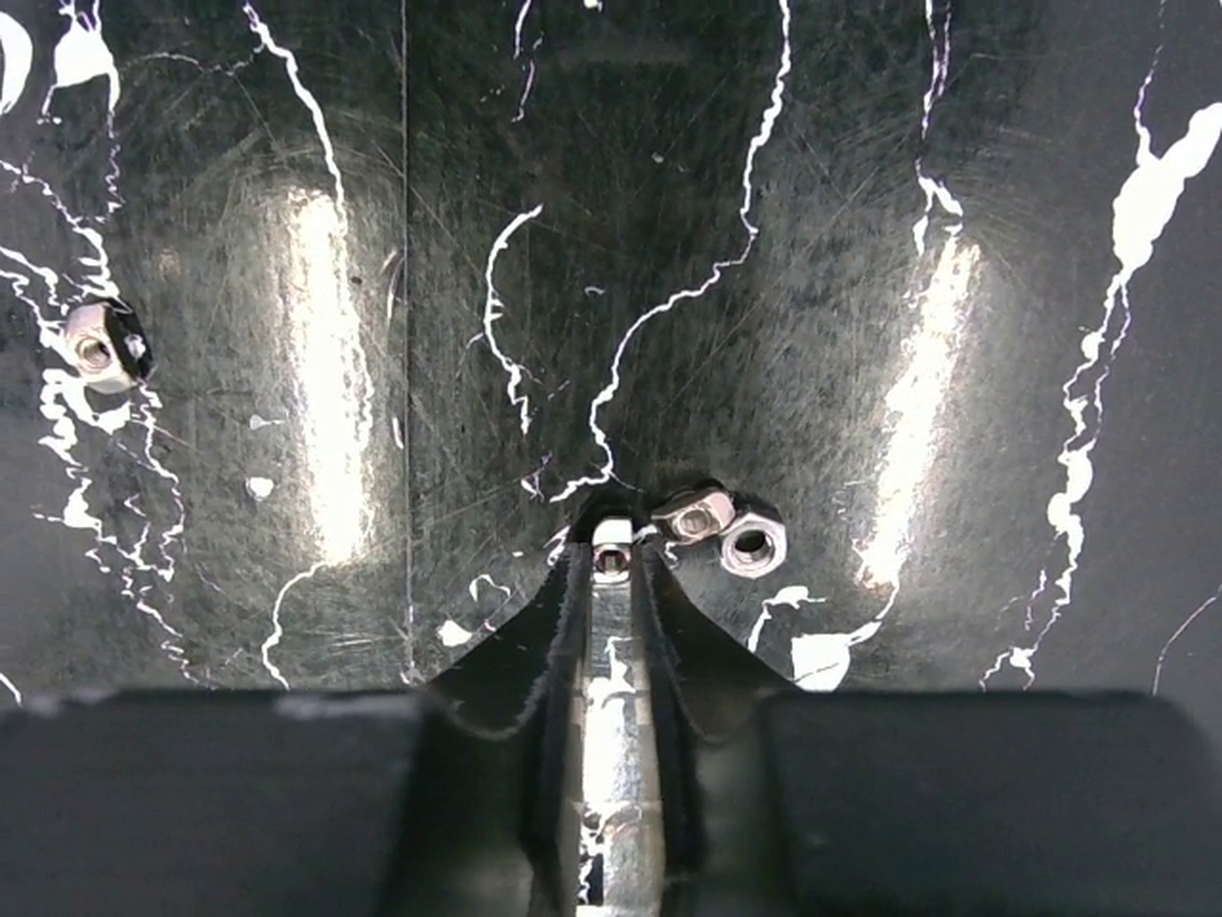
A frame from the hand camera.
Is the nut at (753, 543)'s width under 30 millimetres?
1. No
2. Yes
2
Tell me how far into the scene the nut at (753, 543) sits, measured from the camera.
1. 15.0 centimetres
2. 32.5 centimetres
1
